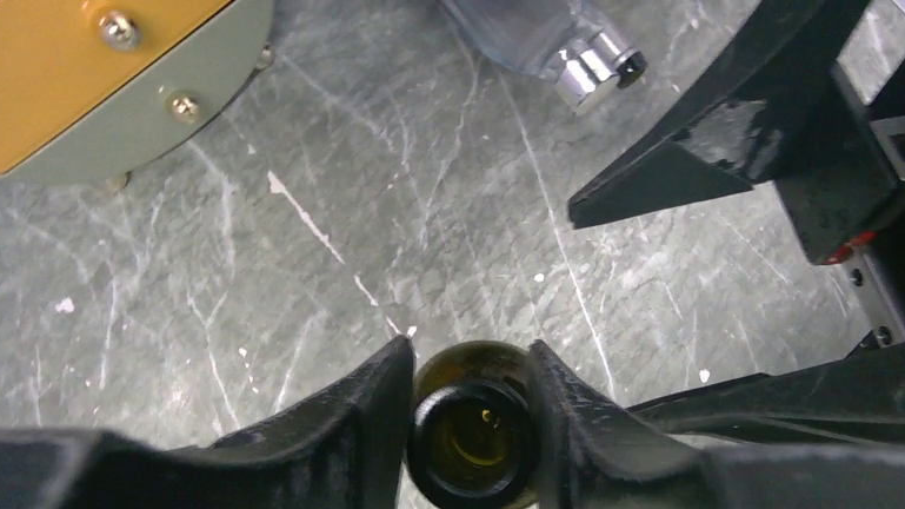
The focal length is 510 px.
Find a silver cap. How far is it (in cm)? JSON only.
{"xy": [586, 81], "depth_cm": 29.0}
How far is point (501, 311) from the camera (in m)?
0.413
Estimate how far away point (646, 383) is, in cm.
41.5
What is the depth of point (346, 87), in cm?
43.6
